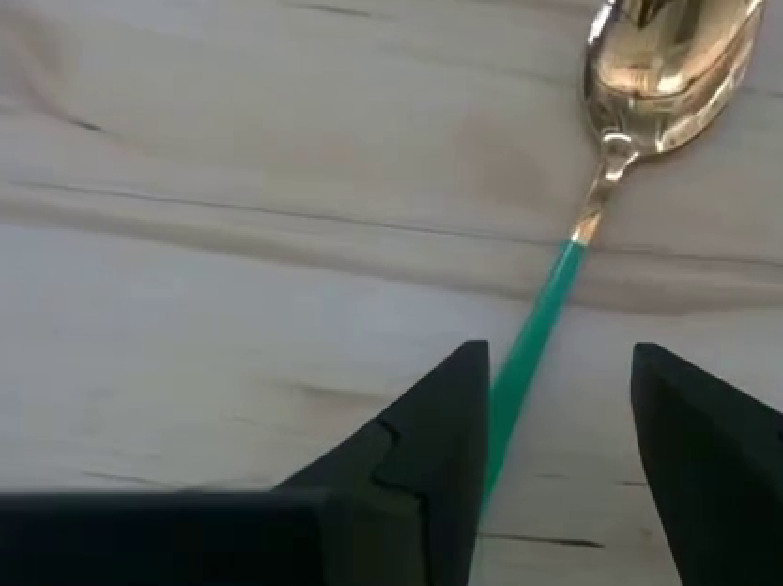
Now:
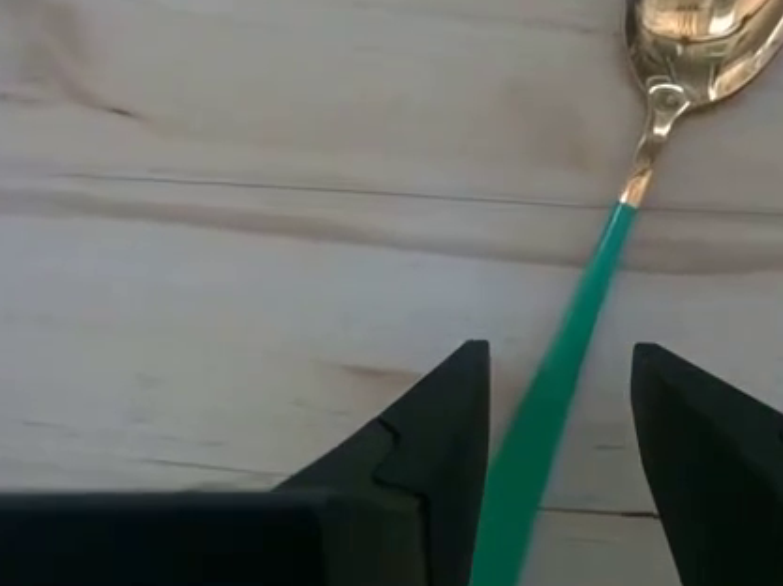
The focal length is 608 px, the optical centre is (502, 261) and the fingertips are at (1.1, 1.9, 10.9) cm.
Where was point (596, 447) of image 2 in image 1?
[537, 476]
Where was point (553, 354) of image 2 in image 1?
[500, 383]
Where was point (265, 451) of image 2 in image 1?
[218, 468]
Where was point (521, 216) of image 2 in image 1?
[475, 249]
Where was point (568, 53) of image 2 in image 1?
[528, 100]
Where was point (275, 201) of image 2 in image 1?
[237, 222]
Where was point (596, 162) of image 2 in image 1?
[549, 202]
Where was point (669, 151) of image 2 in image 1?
[619, 196]
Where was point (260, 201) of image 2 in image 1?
[222, 221]
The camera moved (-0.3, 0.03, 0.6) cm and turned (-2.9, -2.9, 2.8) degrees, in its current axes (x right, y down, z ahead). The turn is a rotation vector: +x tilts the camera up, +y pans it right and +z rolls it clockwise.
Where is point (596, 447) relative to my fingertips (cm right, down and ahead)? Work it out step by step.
Same point in image 1: (537, 476)
Lens distortion: small
With the camera's turn undone = (537, 476) rotated by (2.9, 2.9, -2.8) degrees = (577, 440)
Shift in x = 577 - 596 = -19 px
Pixels from centre = 577 - 502 = 75 px
Depth = (focal length * move right - pixels from centre * move ahead) / shift = (608 * (-0.3) - 75 * 0.6) / (-19) = (-182.4 - 45) / (-19) = -227.4 / (-19) = 12.0 cm
Right of the camera = (x - centre x) * depth / focal length = (596 - 502) * 12.0 / 608 = 1.9 cm
Down from the camera = (y - centre y) * depth / focal length = (447 - 261) * 12.0 / 608 = 3.7 cm
Offset = (right, down, depth) - fingertips = (1.9, 3.7, 12.0) - (1.1, 1.9, 10.9) = (0.8, 1.8, 1.1) cm
Between the fingers? no
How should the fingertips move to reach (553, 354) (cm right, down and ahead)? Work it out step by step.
Same point in image 1: (500, 383)
Lens distortion: small
With the camera's turn undone = (500, 383) rotated by (2.9, 2.9, -2.8) degrees = (536, 351)
Shift in x = 536 - 553 = -17 px
Pixels from centre = 536 - 502 = 34 px
Depth = (focal length * move right - pixels from centre * move ahead) / shift = (608 * (-0.3) - 34 * 0.6) / (-17) = (-182.4 - 20.4) / (-17) = -202.8 / (-17) = 11.9 cm
Right of the camera = (x - centre x) * depth / focal length = (553 - 502) * 11.9 / 608 = 1.0 cm
Down from the camera = (y - centre y) * depth / focal length = (354 - 261) * 11.9 / 608 = 1.8 cm
Offset = (right, down, depth) - fingertips = (1.0, 1.8, 11.9) - (1.1, 1.9, 10.9) = (-0.1, -0.1, 1.0) cm
Between the fingers? maybe
